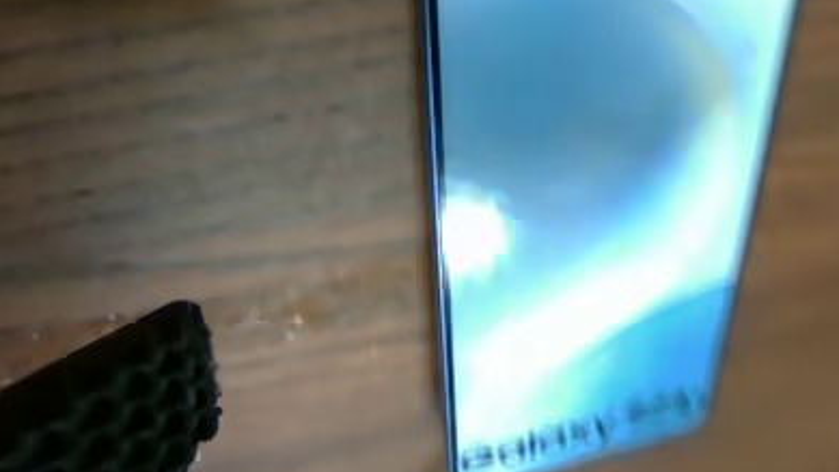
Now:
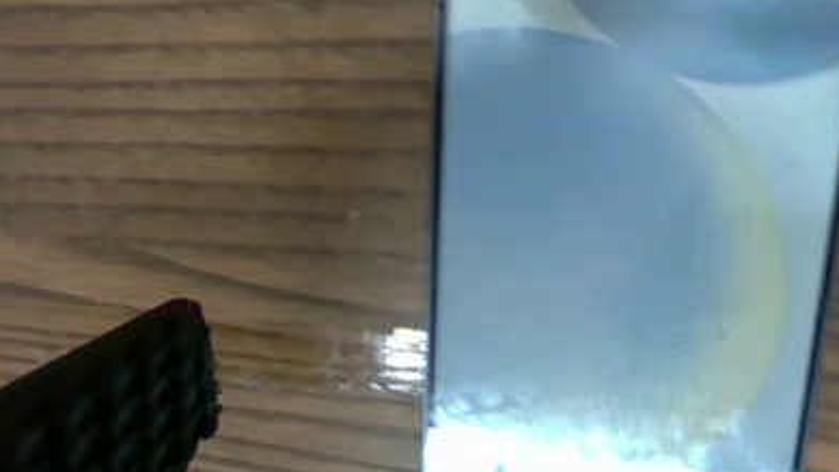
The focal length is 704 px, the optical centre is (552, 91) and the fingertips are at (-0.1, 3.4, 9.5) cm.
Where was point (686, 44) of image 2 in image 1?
out of view
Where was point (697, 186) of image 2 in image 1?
[671, 89]
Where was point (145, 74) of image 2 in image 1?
[44, 81]
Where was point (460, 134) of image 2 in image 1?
[455, 82]
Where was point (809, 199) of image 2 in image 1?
[757, 81]
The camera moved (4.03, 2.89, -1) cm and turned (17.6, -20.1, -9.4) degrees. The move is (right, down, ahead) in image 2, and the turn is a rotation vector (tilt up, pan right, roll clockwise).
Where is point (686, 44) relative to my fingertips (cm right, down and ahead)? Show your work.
In image 1: out of view, so can't triangulate
Depth by eye ≈ 12.2 cm
Right of the camera = (x - centre x) × depth / focal length = (686 - 552) × 12.2 / 704 = 2.3 cm
Down from the camera = (y - centre y) × depth / focal length = (44 - 91) × 12.2 / 704 = -0.8 cm
Offset = (right, down, depth) - fingertips = (2.3, -0.8, 12.2) - (-0.1, 3.4, 9.5) = (2.4, -4.2, 2.7) cm
Would the fingertips close on that exact spot? no
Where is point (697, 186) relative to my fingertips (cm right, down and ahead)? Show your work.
In image 1: (671, 89)
Lens distortion: small
Corrected for the turn = (671, 89) rotated by (-17.6, 20.1, 9.4) degrees = (948, 377)
Parallax in x = 948 - 697 = 251 px
Pixels from centre = 948 - 552 = 396 px
Depth = (focal length × move right - pixels from centre × move ahead) / parallax = (704 × 4.03 - 396 × (-1)) / 251 = (2837.12 - (-396)) / 251 = 3233.12 / 251 = 12.9 cm
Right of the camera = (x - centre x) × depth / focal length = (697 - 552) × 12.9 / 704 = 2.7 cm
Down from the camera = (y - centre y) × depth / focal length = (186 - 91) × 12.9 / 704 = 1.7 cm
Offset = (right, down, depth) - fingertips = (2.7, 1.7, 12.9) - (-0.1, 3.4, 9.5) = (2.8, -1.7, 3.4) cm
Would the fingertips close on that exact spot? no
